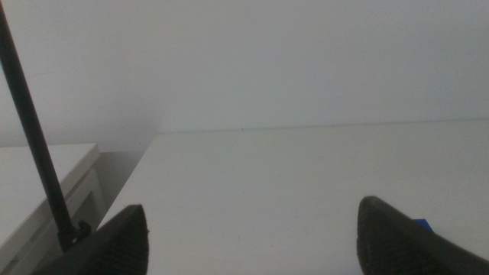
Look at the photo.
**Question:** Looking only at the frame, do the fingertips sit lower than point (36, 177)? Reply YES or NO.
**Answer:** YES.

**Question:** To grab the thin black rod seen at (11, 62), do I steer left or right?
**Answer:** left

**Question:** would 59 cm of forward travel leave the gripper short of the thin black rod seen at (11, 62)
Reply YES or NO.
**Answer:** NO.

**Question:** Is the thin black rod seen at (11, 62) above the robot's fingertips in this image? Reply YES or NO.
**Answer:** YES.

